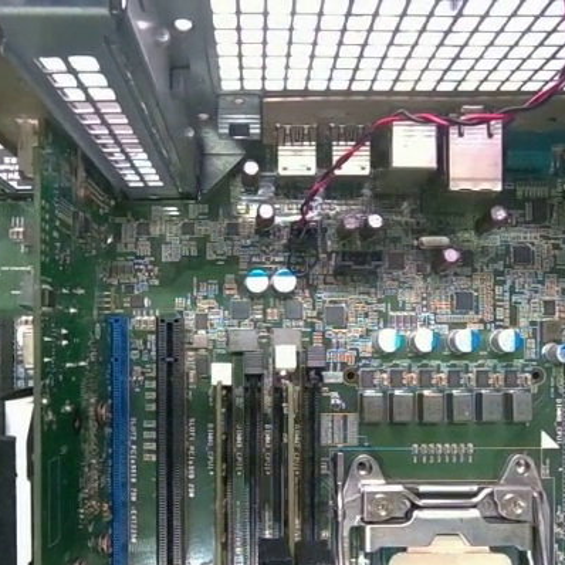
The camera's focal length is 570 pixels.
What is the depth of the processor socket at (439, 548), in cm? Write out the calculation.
Actual size ≈ 7.7 cm
Endpoints: (338, 548), (552, 548)
Apparent size = 552 - 338 = 214 px
Distance from the camera = focal length * actual size / apparent size = 570 * 7.7 / 214 = 20.5 cm
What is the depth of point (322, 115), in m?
0.176
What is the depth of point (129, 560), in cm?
19.9
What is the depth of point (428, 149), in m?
0.173
